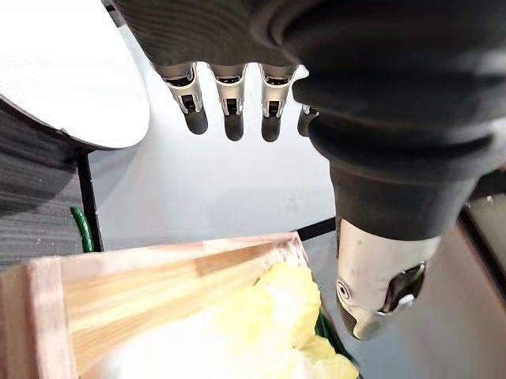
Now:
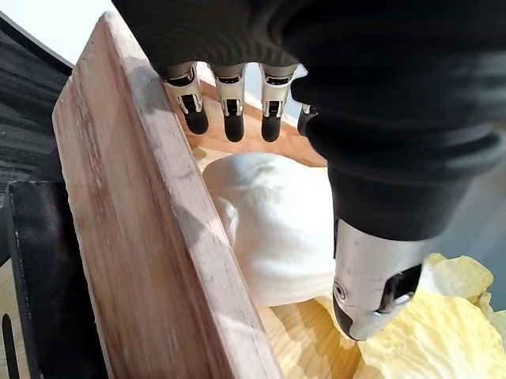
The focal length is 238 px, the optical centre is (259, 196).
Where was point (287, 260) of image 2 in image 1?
out of view
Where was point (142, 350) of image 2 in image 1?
out of view
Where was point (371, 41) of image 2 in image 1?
on the gripper
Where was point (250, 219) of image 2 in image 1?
out of view
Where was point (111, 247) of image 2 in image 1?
out of view
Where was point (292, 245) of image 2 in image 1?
out of view
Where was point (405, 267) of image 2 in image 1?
on the gripper
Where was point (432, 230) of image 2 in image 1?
on the gripper
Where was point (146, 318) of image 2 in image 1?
out of view
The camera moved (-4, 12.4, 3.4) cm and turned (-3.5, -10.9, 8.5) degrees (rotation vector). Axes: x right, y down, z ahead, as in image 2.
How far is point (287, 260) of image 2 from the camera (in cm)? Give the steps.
In image 1: out of view, so can't triangulate
Depth ≈ 14.5 cm
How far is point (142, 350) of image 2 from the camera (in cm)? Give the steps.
In image 1: out of view, so can't triangulate
Depth ≈ 11.4 cm
